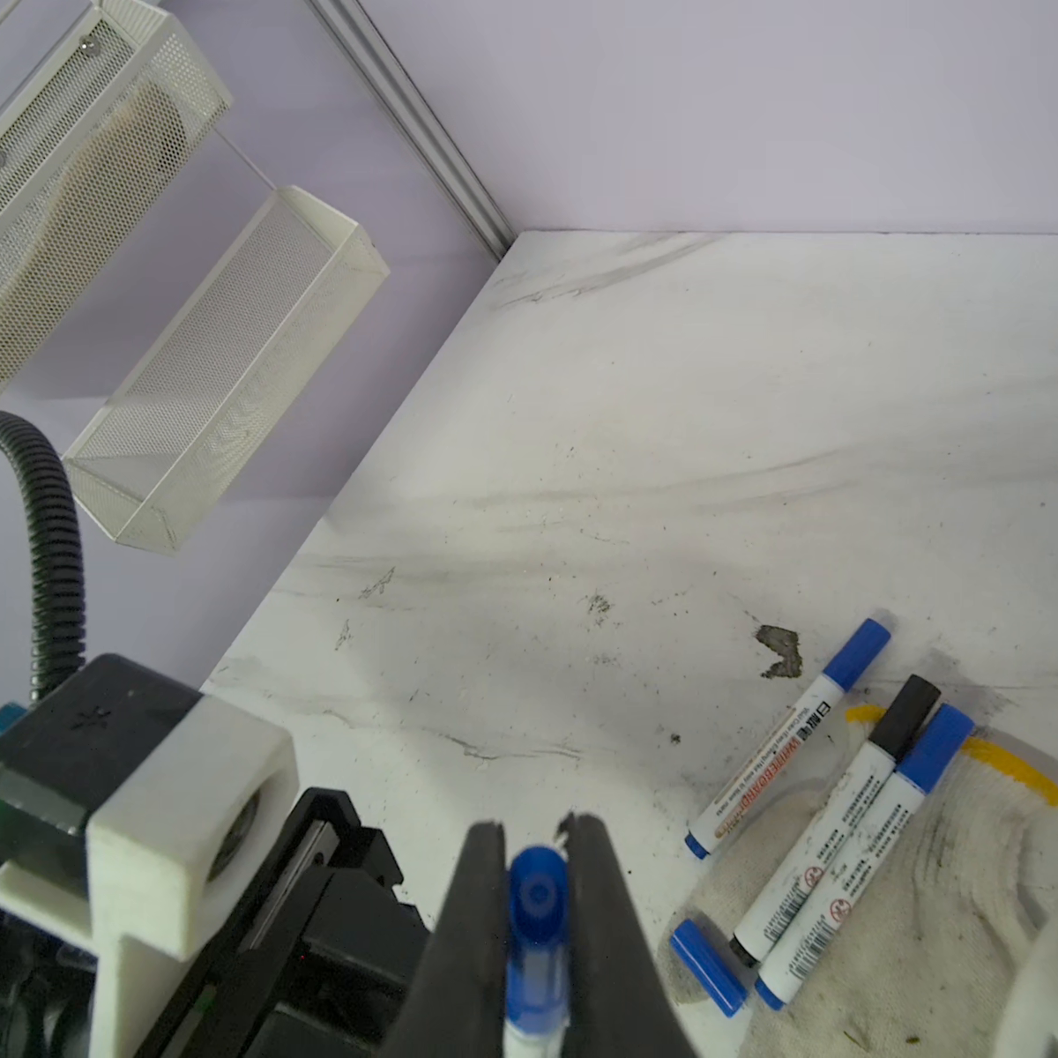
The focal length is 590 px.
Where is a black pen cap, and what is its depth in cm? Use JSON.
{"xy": [902, 721], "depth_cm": 25.5}
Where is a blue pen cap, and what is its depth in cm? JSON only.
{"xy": [690, 945], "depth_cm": 26.8}
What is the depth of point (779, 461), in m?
0.372
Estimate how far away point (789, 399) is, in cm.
38.9
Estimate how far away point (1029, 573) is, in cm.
27.0
